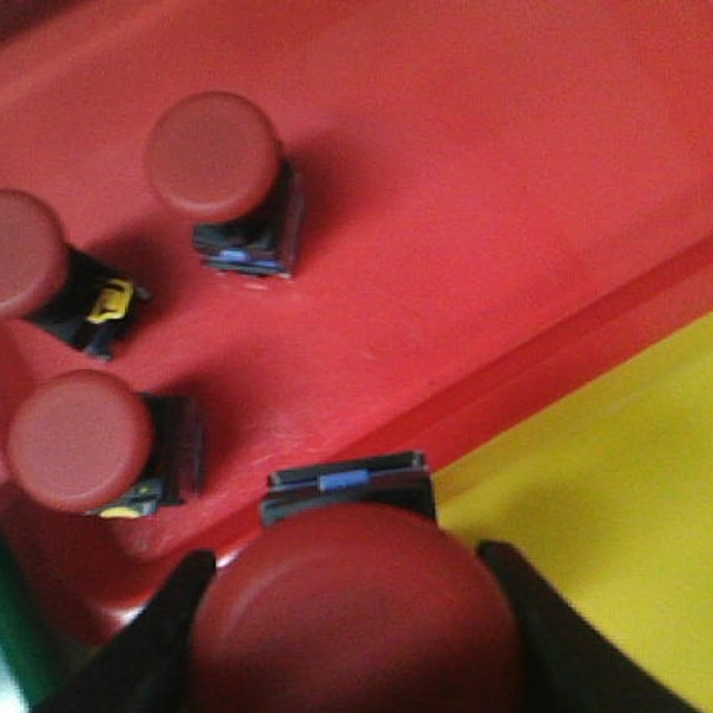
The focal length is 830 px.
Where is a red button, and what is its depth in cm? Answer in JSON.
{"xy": [211, 150], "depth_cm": 24.0}
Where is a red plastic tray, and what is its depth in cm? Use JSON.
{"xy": [545, 181], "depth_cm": 30.5}
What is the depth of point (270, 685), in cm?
8.4
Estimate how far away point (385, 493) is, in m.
0.112
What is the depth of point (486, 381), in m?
0.277
